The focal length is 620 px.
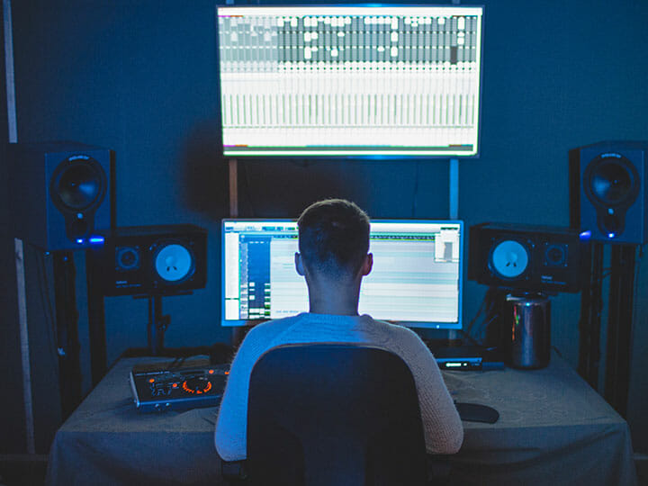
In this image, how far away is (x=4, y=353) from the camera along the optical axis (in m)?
2.82

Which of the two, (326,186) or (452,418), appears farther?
(326,186)

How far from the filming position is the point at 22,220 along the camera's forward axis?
7.47ft

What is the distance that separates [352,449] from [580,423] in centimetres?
94

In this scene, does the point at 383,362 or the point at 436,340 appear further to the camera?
the point at 436,340

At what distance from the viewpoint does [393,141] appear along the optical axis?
8.06 ft

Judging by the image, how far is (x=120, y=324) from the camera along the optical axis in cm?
278

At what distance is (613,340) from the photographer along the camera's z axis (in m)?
2.50

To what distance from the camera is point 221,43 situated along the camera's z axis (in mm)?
2422

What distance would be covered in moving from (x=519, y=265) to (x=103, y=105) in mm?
1850

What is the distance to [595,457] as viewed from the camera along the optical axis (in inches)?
72.2

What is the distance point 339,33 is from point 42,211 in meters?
1.28

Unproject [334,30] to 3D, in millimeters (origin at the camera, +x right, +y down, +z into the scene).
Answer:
(41, -827, 2412)

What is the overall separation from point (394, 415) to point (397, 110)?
1516 millimetres

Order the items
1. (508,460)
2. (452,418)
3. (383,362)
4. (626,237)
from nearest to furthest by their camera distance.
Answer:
(383,362), (452,418), (508,460), (626,237)

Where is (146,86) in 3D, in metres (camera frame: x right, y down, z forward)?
(-0.76, -0.67, 2.67)

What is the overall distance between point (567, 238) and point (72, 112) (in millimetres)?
2088

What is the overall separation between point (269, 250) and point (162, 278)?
415 millimetres

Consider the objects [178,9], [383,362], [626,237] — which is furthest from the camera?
[178,9]

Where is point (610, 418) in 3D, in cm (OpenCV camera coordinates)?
(86, 53, 185)

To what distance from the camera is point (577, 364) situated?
277cm

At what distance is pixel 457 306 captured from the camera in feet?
7.84
